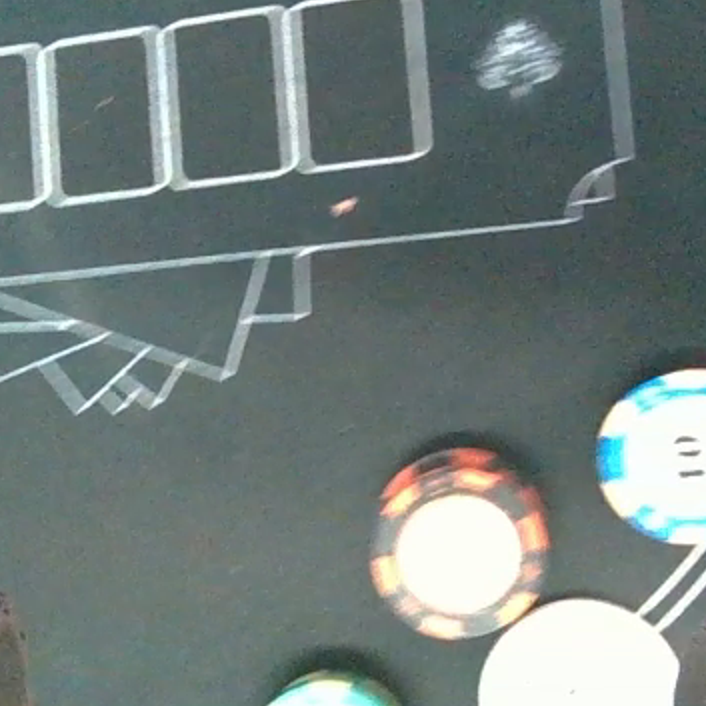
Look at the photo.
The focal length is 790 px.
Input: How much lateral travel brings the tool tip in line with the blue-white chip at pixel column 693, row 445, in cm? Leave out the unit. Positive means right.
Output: +7.8
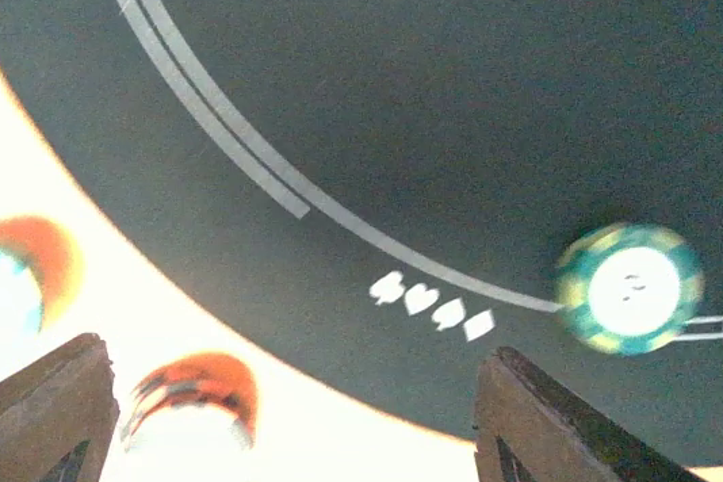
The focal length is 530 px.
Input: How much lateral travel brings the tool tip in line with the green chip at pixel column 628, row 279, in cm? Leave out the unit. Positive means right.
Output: +10.1
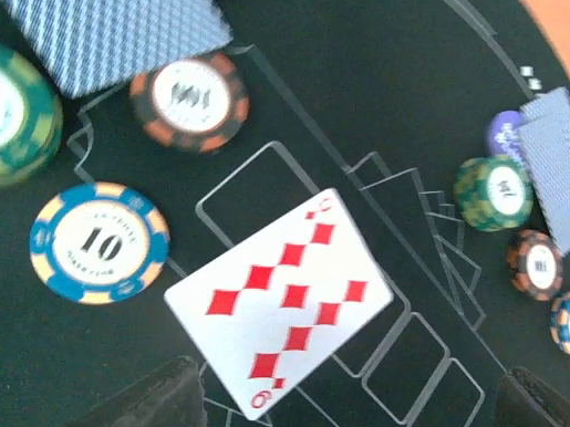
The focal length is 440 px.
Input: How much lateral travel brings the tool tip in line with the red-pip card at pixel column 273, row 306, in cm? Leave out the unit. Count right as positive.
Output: -3.3
